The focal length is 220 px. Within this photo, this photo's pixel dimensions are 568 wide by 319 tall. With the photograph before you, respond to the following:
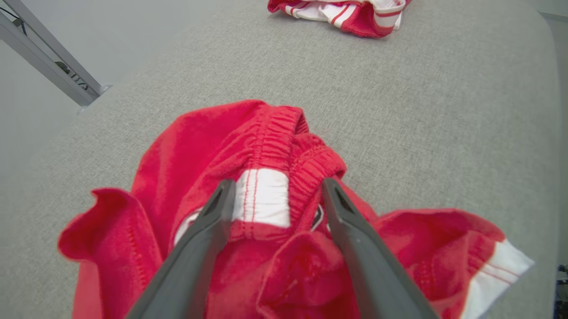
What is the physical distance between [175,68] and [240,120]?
6.81 inches

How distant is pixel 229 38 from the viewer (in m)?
0.28

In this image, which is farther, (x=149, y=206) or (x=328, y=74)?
(x=328, y=74)

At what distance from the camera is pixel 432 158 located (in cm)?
16.1

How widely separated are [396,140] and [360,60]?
101 millimetres

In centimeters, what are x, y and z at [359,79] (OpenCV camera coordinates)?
(7.3, -7.2, 20.8)

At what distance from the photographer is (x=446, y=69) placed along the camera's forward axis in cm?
21.3

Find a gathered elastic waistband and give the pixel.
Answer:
(284, 146)

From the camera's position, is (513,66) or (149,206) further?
(513,66)

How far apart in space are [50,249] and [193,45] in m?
0.25

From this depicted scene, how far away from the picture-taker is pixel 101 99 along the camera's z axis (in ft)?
0.81

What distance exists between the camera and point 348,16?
0.24m

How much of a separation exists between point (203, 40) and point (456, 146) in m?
0.30

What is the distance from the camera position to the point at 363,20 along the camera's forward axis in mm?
239

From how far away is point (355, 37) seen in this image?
24.7 centimetres

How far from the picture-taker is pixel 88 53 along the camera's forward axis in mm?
444

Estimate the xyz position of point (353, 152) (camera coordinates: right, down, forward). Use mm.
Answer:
(53, -2, 164)

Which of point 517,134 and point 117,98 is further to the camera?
point 117,98
